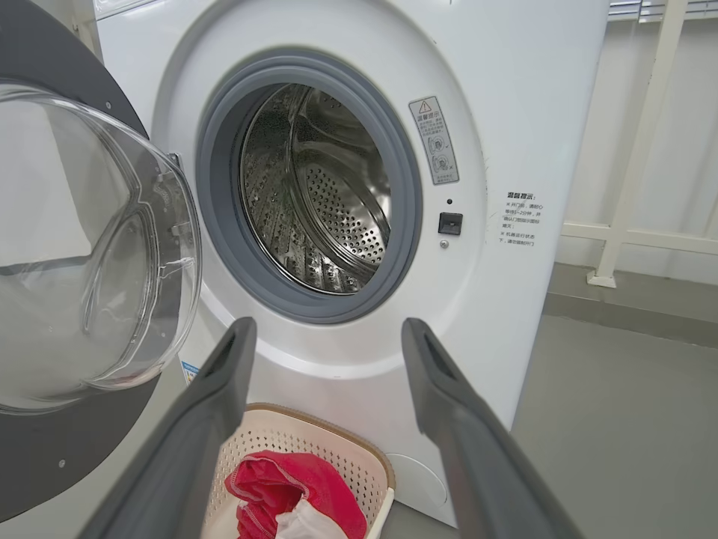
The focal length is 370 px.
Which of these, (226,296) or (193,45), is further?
(226,296)

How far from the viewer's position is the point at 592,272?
125.4cm

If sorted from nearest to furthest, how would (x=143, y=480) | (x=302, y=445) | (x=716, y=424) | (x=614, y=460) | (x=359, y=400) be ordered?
(x=143, y=480) → (x=359, y=400) → (x=302, y=445) → (x=614, y=460) → (x=716, y=424)

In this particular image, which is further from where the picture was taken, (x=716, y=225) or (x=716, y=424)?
(x=716, y=225)

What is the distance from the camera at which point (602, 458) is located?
0.697 meters

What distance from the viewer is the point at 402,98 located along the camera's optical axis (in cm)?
38.3

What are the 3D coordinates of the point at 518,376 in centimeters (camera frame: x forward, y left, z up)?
(40.7, -17.1, -11.5)

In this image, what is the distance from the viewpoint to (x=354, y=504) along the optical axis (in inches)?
20.13

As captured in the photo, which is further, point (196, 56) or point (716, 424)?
point (716, 424)

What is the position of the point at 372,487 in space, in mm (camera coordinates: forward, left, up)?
(540, -21, -333)

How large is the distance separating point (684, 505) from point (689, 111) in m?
1.051

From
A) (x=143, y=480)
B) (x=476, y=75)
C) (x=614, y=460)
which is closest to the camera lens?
(x=143, y=480)

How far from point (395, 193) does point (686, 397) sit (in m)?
0.904

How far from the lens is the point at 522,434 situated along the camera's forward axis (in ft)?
2.398

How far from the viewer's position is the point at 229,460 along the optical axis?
578 mm

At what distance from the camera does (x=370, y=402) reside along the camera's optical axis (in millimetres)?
514

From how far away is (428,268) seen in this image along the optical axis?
1.414ft

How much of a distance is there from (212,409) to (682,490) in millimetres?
883

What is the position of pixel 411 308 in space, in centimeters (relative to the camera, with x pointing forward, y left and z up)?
(45.8, -6.3, -4.8)

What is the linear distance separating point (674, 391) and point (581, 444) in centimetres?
32.7

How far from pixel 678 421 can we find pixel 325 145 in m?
0.949

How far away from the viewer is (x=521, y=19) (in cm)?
30.8

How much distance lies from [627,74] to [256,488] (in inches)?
55.67
